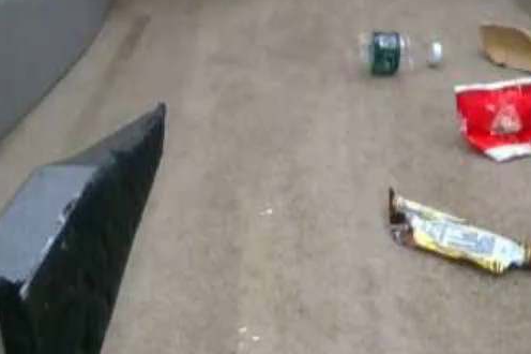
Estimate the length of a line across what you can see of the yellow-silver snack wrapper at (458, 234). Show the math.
Real size ≈ 5.0 cm
Edges: (450, 258), (464, 220)
Size in pixels = sqrt((464 - 450)^2 + (258 - 220)^2) = 40 px
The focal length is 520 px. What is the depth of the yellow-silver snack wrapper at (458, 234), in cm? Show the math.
Depth = focal length * real size / size in pixels = 520 * 5.0 / 40 = 65.0 cm
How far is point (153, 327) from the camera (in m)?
0.62
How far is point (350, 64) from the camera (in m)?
1.11
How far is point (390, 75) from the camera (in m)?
1.06
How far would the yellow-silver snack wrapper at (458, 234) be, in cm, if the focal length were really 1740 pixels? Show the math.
Depth = focal length * real size / size in pixels = 1740 * 5.0 / 40 = 217.5 cm
